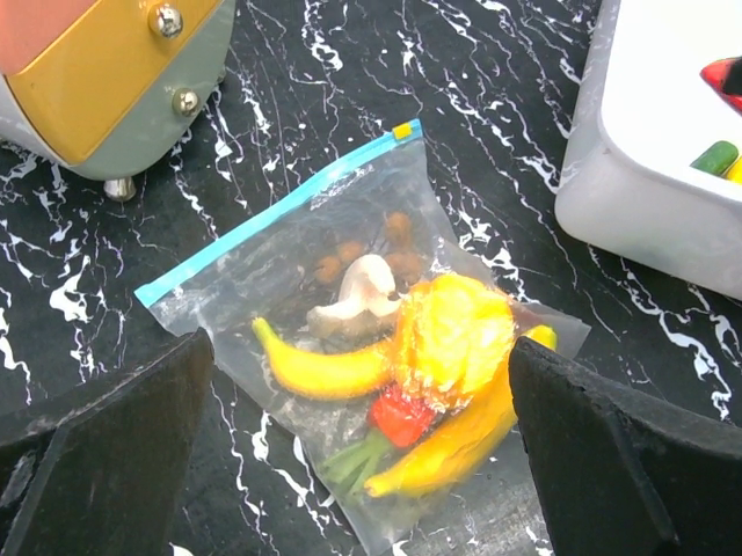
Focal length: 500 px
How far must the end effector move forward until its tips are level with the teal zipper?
roughly 8.1 inches

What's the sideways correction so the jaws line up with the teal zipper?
left by 3.2 inches

